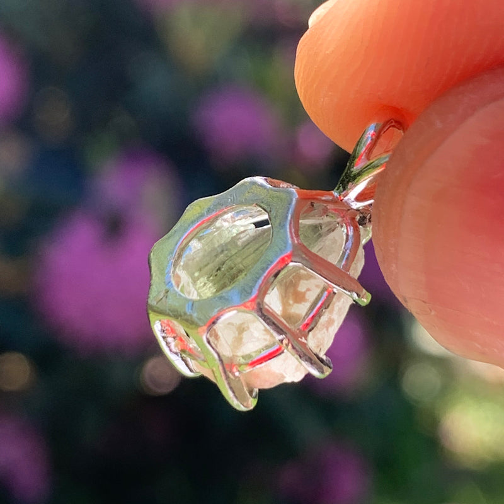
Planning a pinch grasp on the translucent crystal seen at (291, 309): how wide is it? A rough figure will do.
1 cm
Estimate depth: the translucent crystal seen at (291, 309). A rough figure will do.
5 cm
